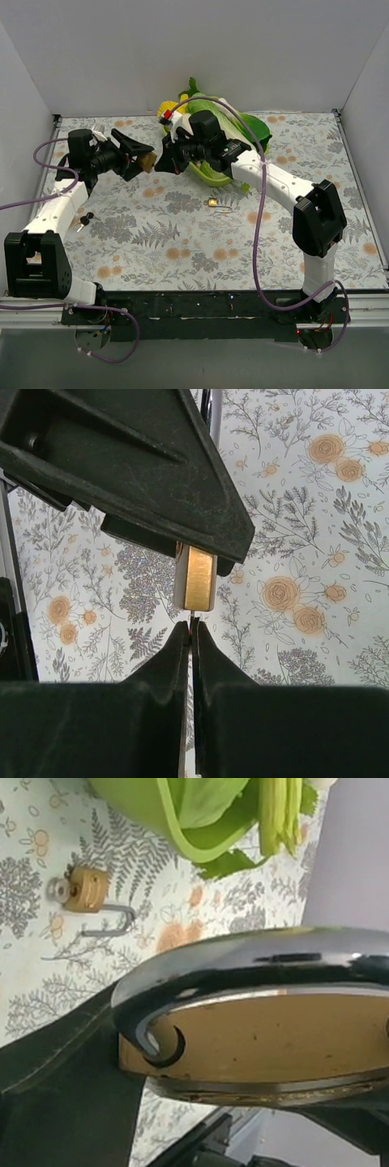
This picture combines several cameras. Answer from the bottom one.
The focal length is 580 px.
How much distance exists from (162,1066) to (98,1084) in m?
0.013

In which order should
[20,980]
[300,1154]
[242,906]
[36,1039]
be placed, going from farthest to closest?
[300,1154] → [242,906] → [20,980] → [36,1039]

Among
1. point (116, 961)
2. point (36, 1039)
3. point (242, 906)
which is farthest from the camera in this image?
point (242, 906)

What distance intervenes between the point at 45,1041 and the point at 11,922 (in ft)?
0.909

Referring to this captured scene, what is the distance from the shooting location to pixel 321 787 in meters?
0.427

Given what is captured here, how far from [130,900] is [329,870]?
0.478 m

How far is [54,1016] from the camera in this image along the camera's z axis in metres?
0.425

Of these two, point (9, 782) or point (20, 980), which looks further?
point (20, 980)

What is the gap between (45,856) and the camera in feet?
1.216

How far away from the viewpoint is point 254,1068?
11.2 cm

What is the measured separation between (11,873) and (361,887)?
0.604 m

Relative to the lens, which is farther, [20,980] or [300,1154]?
[300,1154]

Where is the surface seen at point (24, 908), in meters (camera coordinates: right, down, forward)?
(-0.101, -0.040, 0.370)

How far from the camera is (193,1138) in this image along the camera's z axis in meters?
0.712

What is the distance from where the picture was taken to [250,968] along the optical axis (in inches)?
3.36

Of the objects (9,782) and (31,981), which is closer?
(9,782)

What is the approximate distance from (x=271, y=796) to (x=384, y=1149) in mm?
245

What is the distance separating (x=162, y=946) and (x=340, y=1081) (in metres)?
0.421

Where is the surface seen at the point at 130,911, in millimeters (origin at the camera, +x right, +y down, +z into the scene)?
(-48, -48, 462)

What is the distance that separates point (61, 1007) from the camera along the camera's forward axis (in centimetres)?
43.1

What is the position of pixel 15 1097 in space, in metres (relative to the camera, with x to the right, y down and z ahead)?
(-0.022, 0.016, 0.079)

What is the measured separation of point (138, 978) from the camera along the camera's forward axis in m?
0.100

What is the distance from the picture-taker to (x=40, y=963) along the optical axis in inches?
15.68
